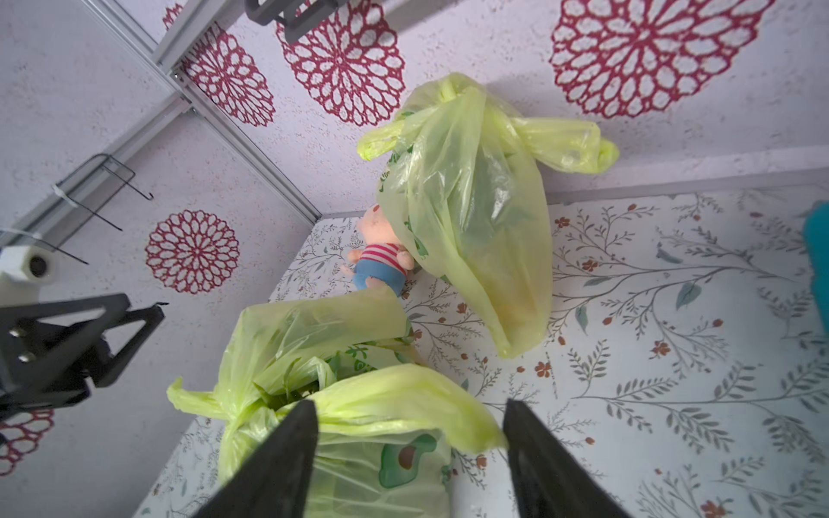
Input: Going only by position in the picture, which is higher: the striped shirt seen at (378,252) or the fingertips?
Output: the striped shirt seen at (378,252)
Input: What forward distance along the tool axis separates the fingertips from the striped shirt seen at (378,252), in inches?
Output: 14 in
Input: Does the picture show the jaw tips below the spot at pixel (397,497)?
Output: no
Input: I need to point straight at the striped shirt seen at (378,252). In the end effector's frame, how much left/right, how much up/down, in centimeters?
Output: 5 cm to the left / 11 cm down
